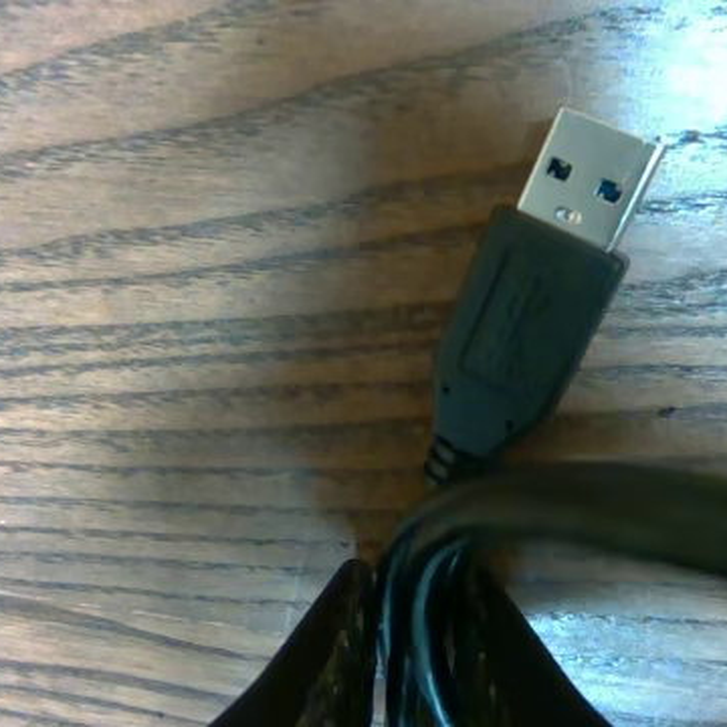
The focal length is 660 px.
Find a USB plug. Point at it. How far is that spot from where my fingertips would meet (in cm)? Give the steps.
Where the fingertips would meet: pixel (419, 596), depth ~ 9.5 cm
USB plug: pixel (548, 269), depth ~ 7.8 cm
Forward = object depth - fingertip depth = 7.8 - 9.5 = -1.7 cm
Right of the fingertips ~ 1.5 cm
Down from the fingertips ~ -4.5 cm
Distance = sqrt(forward**2 + right**2 + down**2) = sqrt((-1.7)**2 + 1.5**2 + (-4.5)**2) = 5.0 cm
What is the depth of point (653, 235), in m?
0.080
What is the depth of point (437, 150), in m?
0.081
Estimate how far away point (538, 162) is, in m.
0.077
